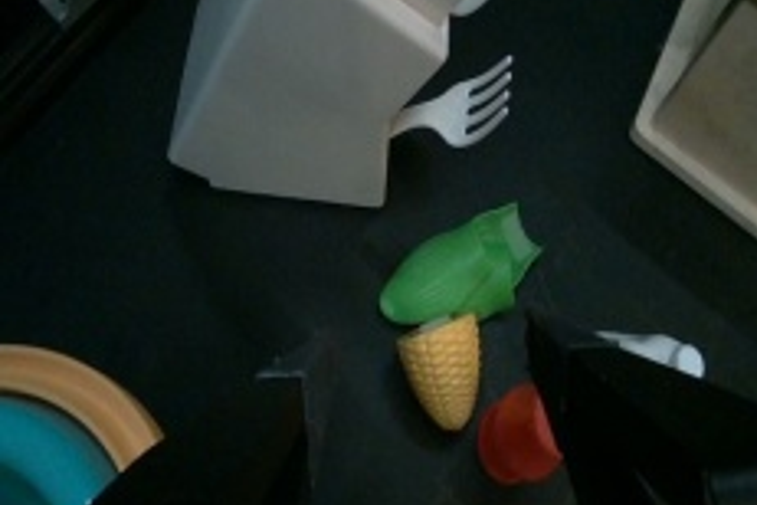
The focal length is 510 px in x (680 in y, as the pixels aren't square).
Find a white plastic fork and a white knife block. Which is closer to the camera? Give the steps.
White plastic fork: at (457, 100), depth ≈ 21.0 cm
White knife block: at (329, 8), depth ≈ 16.5 cm
Compare the depths: 16.5 < 21.0
Closer: white knife block
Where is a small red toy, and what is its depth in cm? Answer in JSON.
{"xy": [516, 434], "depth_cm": 19.6}
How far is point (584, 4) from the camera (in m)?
0.32
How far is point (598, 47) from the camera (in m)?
0.31
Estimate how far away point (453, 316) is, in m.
0.25
